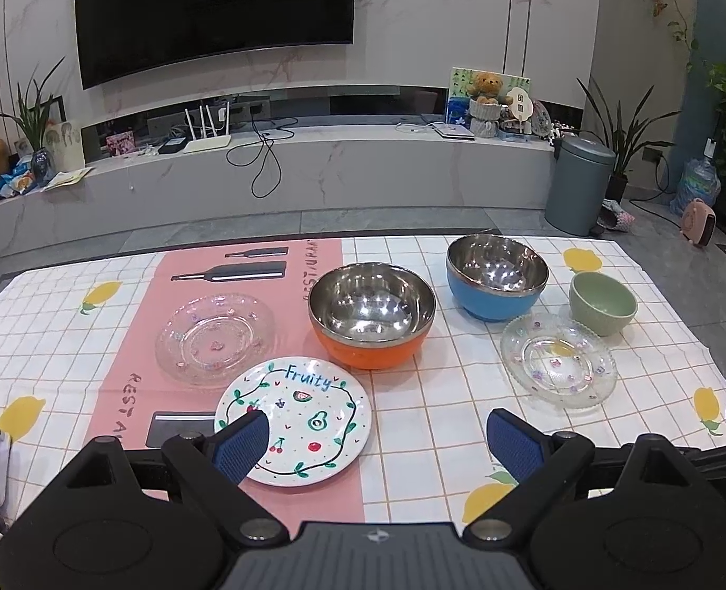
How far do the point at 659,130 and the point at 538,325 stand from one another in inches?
86.30

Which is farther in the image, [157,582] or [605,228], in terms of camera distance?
[605,228]

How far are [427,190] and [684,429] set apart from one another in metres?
1.432

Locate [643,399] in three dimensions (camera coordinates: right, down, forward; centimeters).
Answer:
(33.2, 11.8, 36.7)

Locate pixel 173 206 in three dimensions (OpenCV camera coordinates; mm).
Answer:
(-807, -388, 1517)

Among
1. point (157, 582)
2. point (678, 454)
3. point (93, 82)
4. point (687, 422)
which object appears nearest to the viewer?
point (157, 582)

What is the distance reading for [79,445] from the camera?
12.51 inches

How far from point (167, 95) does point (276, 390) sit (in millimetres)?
1676

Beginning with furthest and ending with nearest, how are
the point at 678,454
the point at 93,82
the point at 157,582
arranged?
the point at 93,82 → the point at 678,454 → the point at 157,582

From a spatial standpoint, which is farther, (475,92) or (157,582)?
(475,92)

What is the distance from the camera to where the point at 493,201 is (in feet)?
5.474

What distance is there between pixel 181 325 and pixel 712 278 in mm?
2094

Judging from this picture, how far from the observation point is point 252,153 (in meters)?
1.440

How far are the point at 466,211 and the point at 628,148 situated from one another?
999 millimetres

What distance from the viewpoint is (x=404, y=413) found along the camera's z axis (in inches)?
14.55

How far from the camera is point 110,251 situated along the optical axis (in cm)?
143.4

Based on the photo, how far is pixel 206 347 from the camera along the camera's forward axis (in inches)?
17.24

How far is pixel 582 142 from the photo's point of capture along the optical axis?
4.521ft

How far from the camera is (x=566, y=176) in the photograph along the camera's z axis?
4.762 feet

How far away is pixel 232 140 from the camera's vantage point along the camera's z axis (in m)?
1.496

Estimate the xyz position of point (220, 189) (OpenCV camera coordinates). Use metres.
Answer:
(-0.586, -0.437, 1.507)

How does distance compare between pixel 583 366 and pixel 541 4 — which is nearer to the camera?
pixel 583 366

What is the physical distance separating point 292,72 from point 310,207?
0.619m
